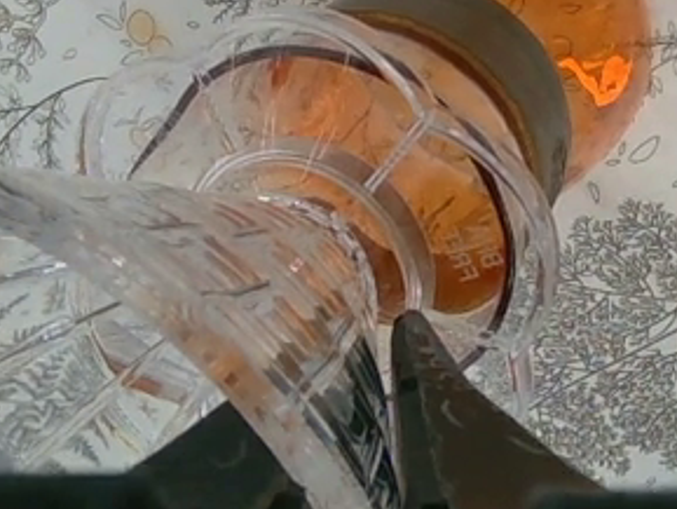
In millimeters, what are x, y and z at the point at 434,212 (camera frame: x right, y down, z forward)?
(18, -8, 170)

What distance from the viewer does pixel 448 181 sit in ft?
0.550

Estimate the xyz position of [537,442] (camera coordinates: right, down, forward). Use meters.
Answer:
(0.019, 0.018, 0.088)

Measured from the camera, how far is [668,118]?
26.1 cm

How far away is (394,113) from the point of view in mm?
169

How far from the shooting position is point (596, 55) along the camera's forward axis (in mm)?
247

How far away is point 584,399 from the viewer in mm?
320

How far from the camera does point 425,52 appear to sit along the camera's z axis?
17.6cm

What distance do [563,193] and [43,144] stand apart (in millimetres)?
206

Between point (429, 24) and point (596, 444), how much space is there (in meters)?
0.198

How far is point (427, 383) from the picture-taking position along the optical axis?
0.107 meters

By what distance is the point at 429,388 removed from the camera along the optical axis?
10.5cm

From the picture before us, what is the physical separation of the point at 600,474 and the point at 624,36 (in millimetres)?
197

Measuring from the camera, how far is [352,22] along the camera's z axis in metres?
0.181

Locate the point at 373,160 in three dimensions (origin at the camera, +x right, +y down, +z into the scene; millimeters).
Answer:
(7, -17, 169)

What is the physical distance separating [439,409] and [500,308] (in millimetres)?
77
